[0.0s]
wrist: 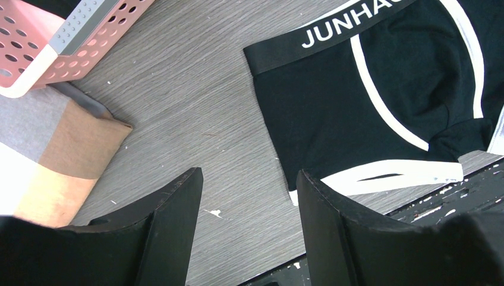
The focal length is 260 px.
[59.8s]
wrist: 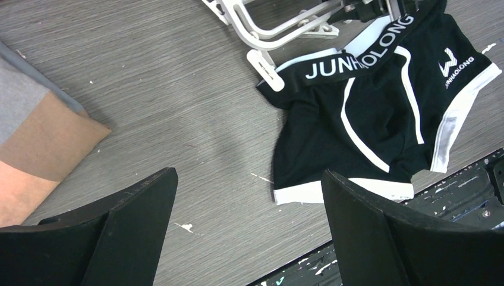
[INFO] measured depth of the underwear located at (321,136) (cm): 32.0
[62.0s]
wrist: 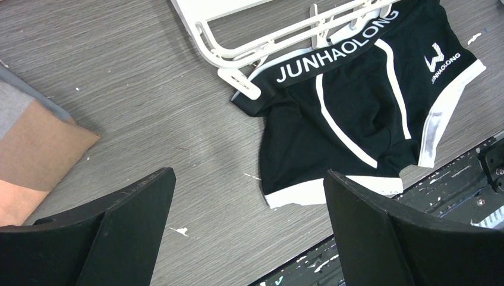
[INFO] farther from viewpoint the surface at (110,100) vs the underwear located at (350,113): underwear located at (350,113)
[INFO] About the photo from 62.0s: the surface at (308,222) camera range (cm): 32.8
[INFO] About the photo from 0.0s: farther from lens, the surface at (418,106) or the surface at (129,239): surface at (418,106)
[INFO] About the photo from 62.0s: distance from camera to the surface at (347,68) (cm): 32.7
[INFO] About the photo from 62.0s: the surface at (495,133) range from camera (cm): 39.8
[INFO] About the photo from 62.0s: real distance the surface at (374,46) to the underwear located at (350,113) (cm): 8.9
